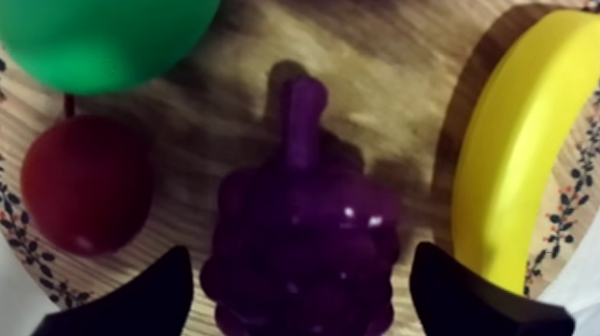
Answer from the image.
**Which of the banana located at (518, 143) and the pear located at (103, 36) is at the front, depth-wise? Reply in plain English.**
The pear is nearer the lens.

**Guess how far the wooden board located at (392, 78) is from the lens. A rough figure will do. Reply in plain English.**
Looks like 0.13 meters.

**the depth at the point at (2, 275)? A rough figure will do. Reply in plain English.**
The depth is 0.17 meters.

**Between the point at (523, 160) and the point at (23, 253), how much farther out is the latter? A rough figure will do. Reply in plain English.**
Around 0.04 meters deeper.

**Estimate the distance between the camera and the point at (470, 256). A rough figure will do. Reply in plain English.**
0.13 meters from the camera.

